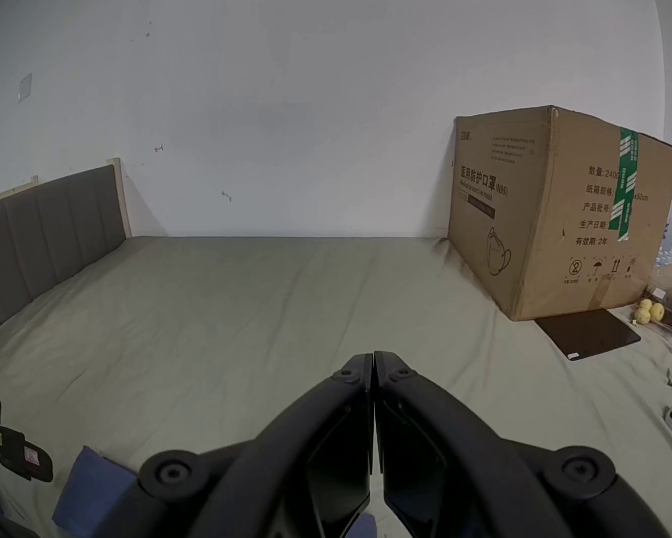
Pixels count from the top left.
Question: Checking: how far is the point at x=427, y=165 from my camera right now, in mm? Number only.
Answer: 1022

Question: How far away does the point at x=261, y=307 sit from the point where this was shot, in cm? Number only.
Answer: 69.9

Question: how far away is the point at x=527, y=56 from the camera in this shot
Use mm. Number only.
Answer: 764

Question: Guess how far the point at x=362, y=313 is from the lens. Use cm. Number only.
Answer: 66.8

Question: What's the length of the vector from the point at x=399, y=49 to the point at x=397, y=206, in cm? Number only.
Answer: 62.7

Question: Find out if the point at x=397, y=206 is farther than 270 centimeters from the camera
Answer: nope

